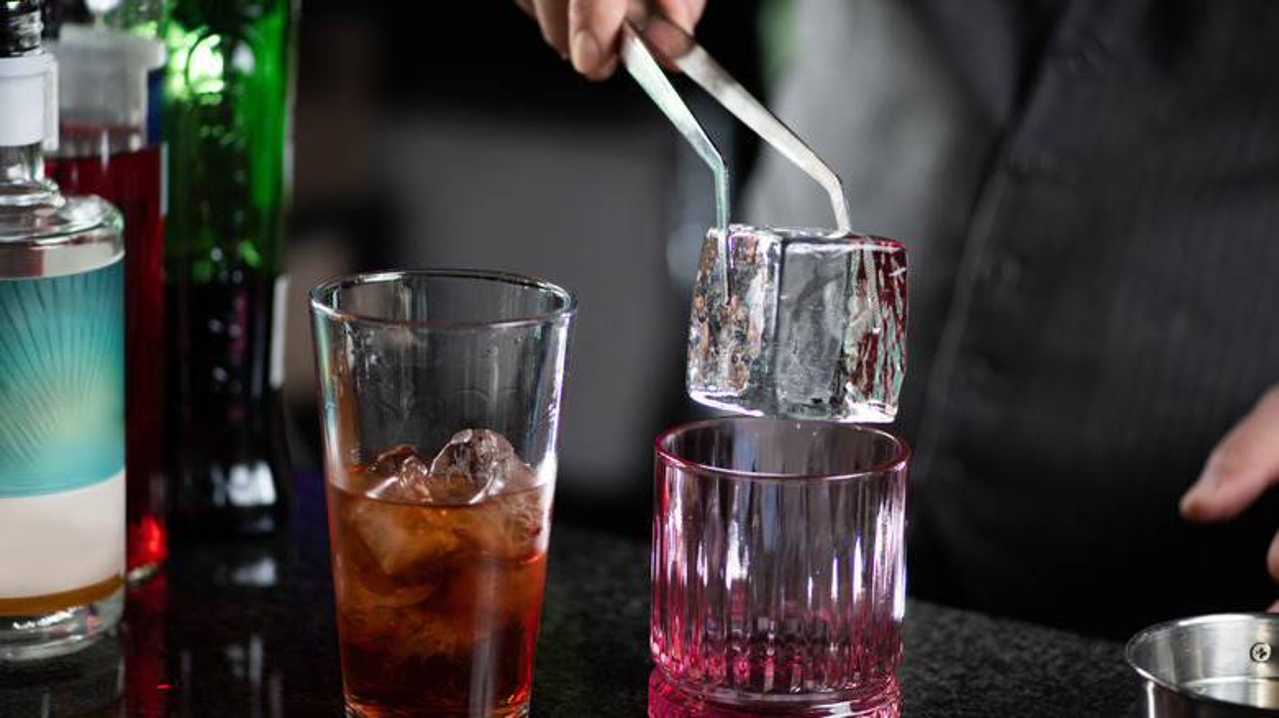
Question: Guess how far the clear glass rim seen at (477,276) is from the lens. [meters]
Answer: 0.771

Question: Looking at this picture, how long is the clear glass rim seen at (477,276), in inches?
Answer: 3.4

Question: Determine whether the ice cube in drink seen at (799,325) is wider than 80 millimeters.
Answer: no

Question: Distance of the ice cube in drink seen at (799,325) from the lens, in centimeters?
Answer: 73.4

